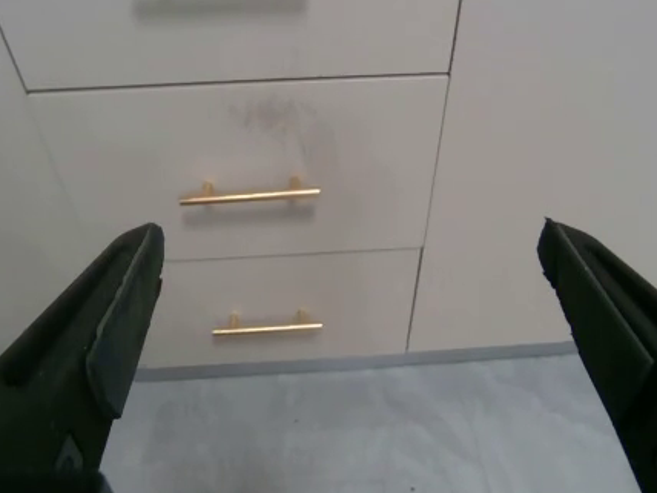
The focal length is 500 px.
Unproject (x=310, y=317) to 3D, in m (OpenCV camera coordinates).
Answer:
(-0.025, 0.100, 0.708)

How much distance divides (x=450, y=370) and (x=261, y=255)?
37.7 centimetres

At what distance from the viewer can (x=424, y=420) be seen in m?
0.74

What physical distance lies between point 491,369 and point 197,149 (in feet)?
1.87

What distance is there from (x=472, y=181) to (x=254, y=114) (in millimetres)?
251

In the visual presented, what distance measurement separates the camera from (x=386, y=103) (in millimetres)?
492

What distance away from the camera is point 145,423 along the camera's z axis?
751 millimetres

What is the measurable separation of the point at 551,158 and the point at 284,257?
32.5 centimetres

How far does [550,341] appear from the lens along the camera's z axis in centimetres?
79.3

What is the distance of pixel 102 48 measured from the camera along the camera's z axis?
1.428ft

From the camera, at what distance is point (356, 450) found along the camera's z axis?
0.71 meters

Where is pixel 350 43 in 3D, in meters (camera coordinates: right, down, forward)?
(0.020, -0.181, 0.449)

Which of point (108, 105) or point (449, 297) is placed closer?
point (108, 105)

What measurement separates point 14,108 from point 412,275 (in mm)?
482

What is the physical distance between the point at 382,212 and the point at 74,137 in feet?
1.10

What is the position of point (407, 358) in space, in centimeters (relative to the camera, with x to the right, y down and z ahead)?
(12.8, 18.2, 81.7)

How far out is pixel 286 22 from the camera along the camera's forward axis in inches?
17.04

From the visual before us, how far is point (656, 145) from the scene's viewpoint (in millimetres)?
552

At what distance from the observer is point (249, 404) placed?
0.77m

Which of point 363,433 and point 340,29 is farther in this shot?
point 363,433

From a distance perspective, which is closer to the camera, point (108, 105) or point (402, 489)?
point (108, 105)
